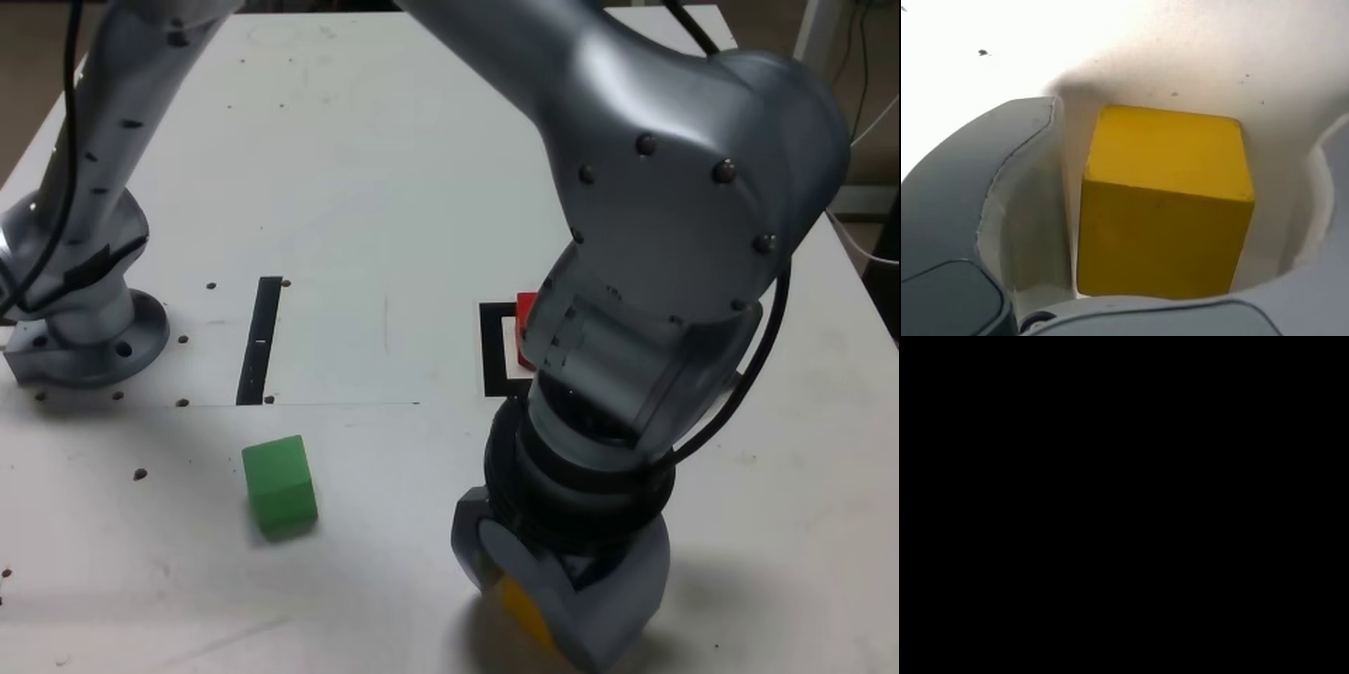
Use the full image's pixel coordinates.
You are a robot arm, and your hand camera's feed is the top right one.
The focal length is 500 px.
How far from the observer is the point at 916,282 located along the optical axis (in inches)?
2.78

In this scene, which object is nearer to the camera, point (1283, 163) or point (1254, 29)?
point (1254, 29)

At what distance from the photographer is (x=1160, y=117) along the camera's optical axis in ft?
0.480

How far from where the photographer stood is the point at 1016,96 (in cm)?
15.3

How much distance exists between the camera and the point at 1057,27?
0.456 feet

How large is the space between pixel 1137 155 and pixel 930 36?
7.4cm

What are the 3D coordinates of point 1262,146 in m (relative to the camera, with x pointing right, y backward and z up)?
(0.041, -0.155, 0.007)

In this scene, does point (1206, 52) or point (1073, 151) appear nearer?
point (1206, 52)

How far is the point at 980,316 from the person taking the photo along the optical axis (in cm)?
6.6

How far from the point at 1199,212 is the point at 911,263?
6.7cm

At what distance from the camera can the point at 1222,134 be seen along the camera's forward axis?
142mm

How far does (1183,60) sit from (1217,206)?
0.046 m

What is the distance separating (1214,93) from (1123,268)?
0.057 metres

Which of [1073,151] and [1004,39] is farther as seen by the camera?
[1073,151]

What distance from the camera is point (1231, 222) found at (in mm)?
119

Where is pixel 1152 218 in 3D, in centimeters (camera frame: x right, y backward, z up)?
(0.6, -12.0, -1.2)

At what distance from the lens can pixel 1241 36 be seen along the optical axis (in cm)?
13.7
